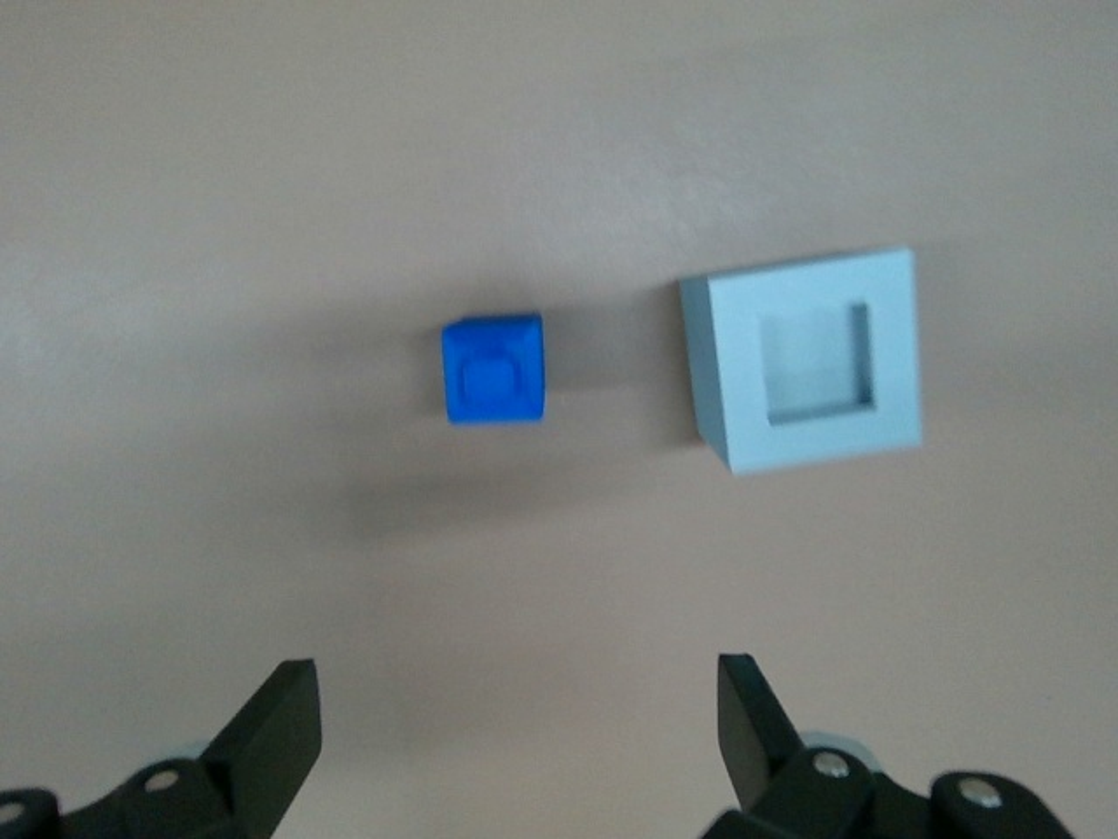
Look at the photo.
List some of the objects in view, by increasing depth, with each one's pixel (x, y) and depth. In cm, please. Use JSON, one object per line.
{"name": "blue cube", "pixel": [493, 366], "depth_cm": 30.5}
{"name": "light blue square block", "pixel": [797, 362], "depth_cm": 30.8}

